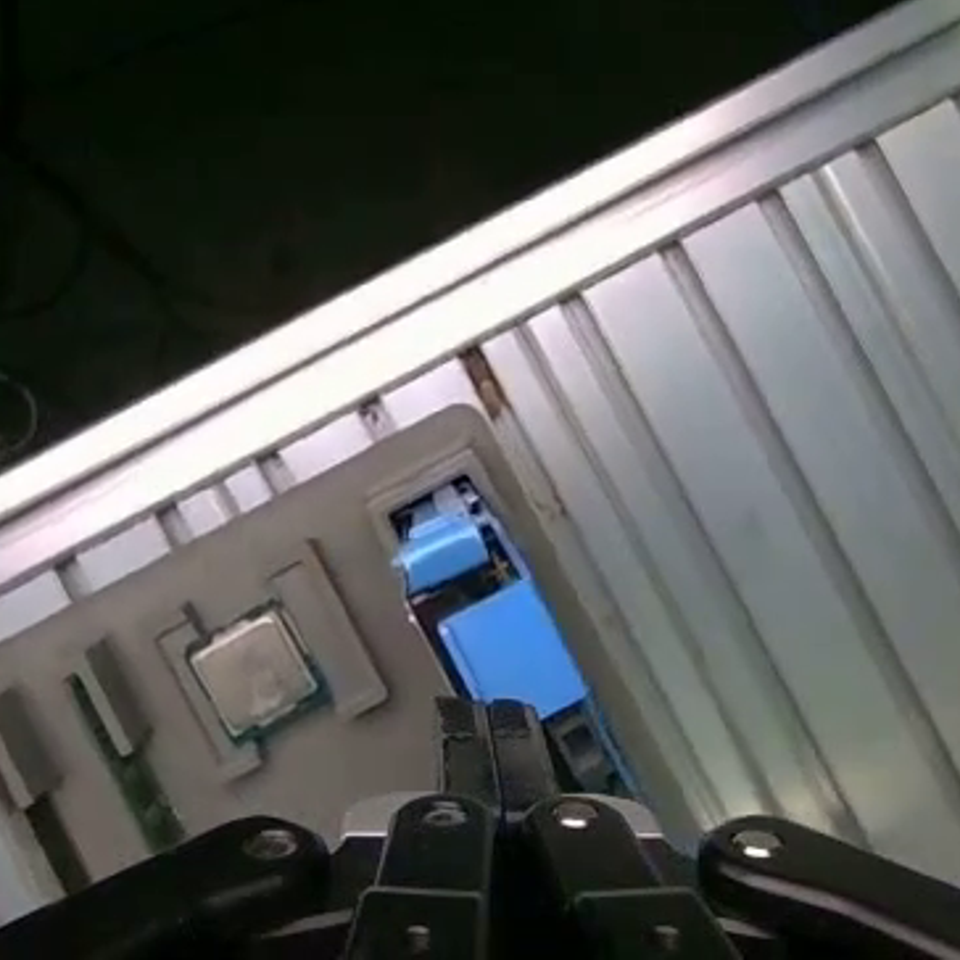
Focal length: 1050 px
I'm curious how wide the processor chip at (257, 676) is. 3.4 cm
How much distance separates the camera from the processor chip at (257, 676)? 34.1 cm
